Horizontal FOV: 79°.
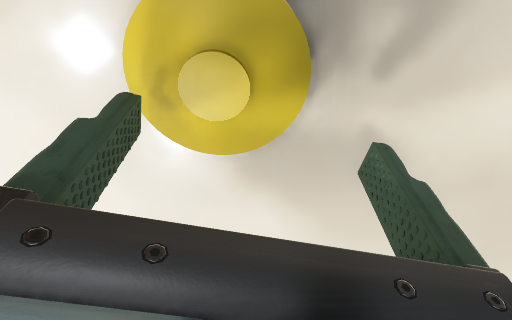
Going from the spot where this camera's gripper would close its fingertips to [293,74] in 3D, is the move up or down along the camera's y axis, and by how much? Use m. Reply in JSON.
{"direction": "up", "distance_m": 0.032}

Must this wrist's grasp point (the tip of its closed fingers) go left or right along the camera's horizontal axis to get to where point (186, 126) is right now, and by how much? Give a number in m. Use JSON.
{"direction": "left", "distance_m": 0.039}

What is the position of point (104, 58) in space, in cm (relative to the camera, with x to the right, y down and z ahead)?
(-9.2, -6.2, 19.0)

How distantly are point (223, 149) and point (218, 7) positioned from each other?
0.08m

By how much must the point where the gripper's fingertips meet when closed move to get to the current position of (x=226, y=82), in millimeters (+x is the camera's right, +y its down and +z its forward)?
(-15, -25, -7)

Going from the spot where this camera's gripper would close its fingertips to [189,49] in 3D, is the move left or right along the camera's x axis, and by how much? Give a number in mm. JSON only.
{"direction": "left", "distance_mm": 31}

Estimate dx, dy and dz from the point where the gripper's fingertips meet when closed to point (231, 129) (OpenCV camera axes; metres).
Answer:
(-0.014, -0.005, 0.018)

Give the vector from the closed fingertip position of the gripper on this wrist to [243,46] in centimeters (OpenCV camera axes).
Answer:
(-0.7, -4.1, -0.9)

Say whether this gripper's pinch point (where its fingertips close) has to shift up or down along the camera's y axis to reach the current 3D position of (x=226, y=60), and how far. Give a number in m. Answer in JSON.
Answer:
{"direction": "up", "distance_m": 0.033}

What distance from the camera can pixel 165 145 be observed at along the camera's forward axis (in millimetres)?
224

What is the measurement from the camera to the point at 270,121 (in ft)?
0.56

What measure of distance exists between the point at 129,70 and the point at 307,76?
91mm

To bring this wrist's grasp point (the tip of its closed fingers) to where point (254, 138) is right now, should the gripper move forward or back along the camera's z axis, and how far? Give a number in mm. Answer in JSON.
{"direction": "forward", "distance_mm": 26}

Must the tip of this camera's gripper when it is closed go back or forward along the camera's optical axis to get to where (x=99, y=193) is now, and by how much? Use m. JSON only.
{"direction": "back", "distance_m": 0.042}

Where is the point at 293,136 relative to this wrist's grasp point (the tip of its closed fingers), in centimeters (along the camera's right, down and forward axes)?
(2.6, -0.5, 6.7)

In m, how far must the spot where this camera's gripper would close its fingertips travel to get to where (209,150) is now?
0.04

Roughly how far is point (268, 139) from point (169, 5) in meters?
0.08

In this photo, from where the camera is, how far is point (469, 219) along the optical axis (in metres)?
0.26

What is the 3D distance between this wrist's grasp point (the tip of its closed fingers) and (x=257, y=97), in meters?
0.02

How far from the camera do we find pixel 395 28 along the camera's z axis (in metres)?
0.18
